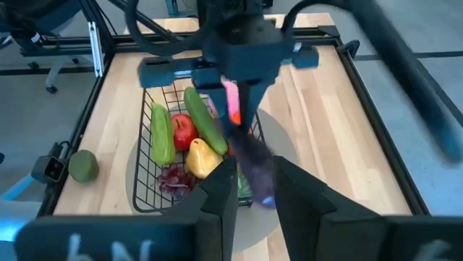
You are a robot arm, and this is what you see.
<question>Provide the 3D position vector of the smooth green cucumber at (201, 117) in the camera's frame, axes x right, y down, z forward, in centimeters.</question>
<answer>(-6.0, -2.6, 48.3)</answer>
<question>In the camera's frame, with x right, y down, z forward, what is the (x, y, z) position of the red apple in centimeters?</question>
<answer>(-9.5, 0.4, 49.5)</answer>
